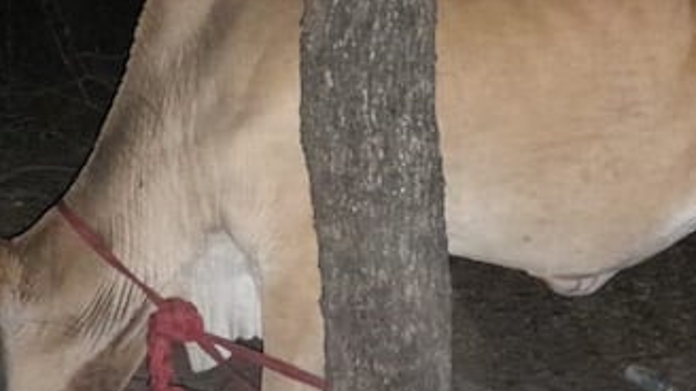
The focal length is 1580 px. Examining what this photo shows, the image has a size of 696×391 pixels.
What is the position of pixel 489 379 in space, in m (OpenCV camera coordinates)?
(0.47, 0.61, 5.29)

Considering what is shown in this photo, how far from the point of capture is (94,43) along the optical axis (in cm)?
929

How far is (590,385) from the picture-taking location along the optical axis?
208 inches

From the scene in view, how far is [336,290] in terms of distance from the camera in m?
3.05

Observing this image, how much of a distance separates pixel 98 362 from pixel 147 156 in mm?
537

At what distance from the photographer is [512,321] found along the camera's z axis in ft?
19.1

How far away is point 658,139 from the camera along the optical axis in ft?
13.0

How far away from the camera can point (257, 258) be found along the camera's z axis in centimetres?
377

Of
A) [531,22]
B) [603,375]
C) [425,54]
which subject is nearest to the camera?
[425,54]

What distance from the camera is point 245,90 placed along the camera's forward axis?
12.2 feet

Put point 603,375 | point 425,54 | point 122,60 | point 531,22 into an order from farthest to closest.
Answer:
point 122,60
point 603,375
point 531,22
point 425,54

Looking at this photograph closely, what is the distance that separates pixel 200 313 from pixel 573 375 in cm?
174

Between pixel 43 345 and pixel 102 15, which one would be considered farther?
pixel 102 15

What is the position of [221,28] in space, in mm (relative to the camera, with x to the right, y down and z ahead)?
(-305, -403, 3827)

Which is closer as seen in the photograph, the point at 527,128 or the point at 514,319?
the point at 527,128

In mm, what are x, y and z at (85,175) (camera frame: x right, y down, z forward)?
(-675, -52, 4061)

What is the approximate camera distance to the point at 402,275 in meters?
3.01

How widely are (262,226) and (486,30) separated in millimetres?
722

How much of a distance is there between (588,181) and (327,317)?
1.12 metres

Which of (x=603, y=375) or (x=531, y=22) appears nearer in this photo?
(x=531, y=22)

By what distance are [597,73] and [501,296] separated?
2.27m

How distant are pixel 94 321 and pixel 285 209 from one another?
2.04 feet

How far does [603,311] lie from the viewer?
5.98 metres
